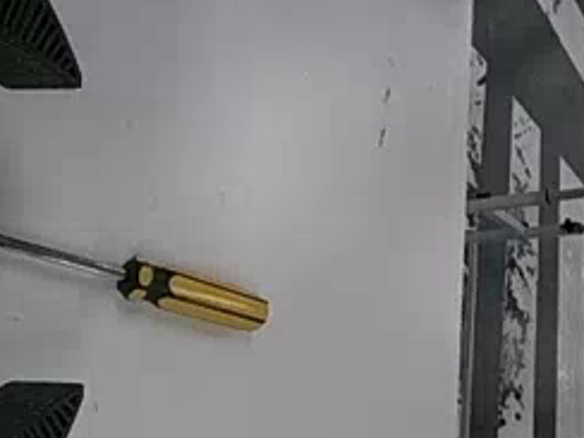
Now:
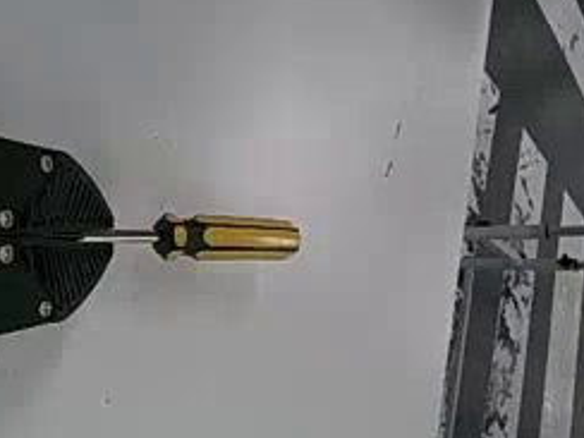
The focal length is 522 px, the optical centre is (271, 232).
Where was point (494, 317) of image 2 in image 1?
[501, 288]
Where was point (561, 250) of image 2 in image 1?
[562, 214]
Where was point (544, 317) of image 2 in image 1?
[551, 285]
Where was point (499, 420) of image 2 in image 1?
[514, 391]
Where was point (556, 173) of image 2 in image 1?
[550, 139]
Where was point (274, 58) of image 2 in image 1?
[247, 25]
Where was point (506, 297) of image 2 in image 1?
[511, 269]
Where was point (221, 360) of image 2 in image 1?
[219, 351]
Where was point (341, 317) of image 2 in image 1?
[344, 295]
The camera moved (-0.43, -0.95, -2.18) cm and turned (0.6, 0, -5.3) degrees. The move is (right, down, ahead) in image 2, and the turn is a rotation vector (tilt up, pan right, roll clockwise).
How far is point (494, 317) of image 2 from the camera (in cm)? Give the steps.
In image 1: (501, 288)
Lens distortion: small
Without the rotation = (501, 288) rotated by (-0.6, 0, 5.3) degrees = (495, 315)
Disparity in y = 315 - 317 = -2 px, too small to triangulate
Depth ~ 238.7 cm
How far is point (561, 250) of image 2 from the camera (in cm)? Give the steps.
In image 1: (562, 214)
Lens distortion: small
Without the rotation = (562, 214) rotated by (-0.6, 0, 5.3) degrees = (562, 246)
Disparity in y = 246 - 250 = -4 px, too small to triangulate
Depth ~ 312.1 cm
